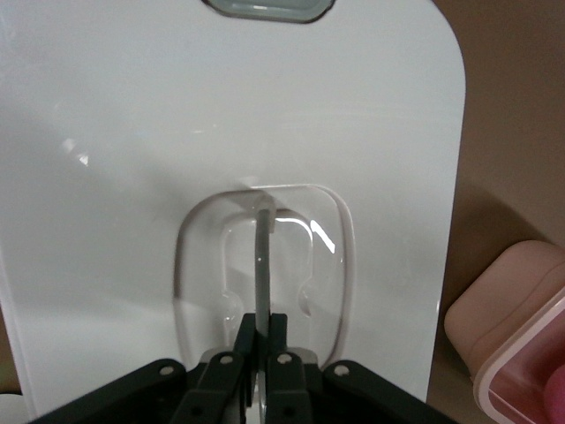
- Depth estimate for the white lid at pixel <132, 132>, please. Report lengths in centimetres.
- approx. 15.3 centimetres
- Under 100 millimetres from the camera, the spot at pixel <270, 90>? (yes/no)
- no
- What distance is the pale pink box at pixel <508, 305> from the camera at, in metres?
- approx. 0.415 metres
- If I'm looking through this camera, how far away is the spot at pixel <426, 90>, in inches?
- approx. 7.2 inches
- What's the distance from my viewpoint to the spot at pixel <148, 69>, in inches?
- approx. 5.8 inches
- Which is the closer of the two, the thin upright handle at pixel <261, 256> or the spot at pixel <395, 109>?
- the thin upright handle at pixel <261, 256>
